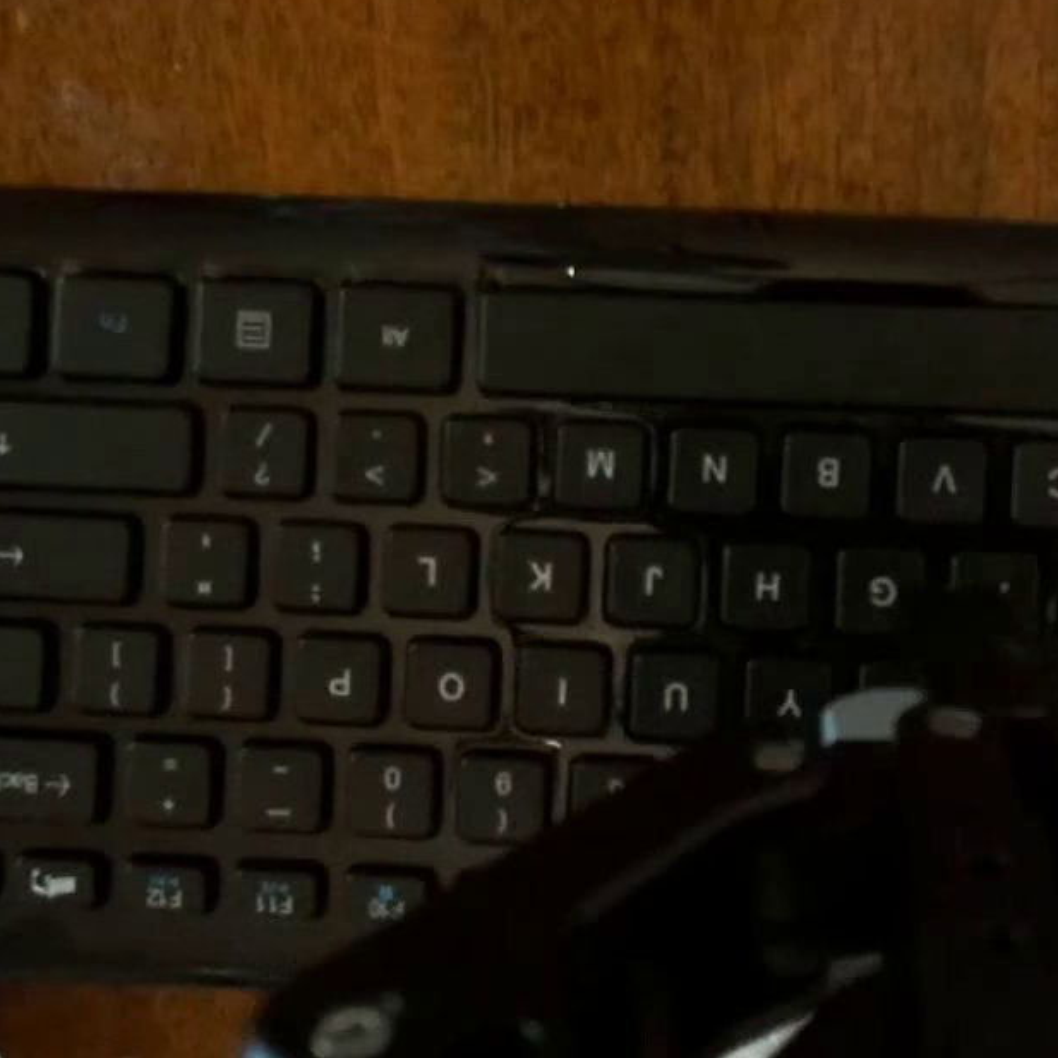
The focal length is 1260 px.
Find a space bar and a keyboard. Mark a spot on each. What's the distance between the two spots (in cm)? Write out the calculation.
Space bar: pixel (978, 360), depth ≈ 20.6 cm
Keyboard: pixel (216, 535), depth ≈ 21.1 cm
Gap across the image ≈ 13.0 cm
Depth gap = 21.1 - 20.6 = 0.5 cm
Straight-line distance = sqrt(gap across the image^2 + depth gap^2) = sqrt(13.0^2 + 0.5^2) = 13.0 cm
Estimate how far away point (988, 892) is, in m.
0.09
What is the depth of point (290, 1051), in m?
0.08
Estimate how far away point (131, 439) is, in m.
0.21
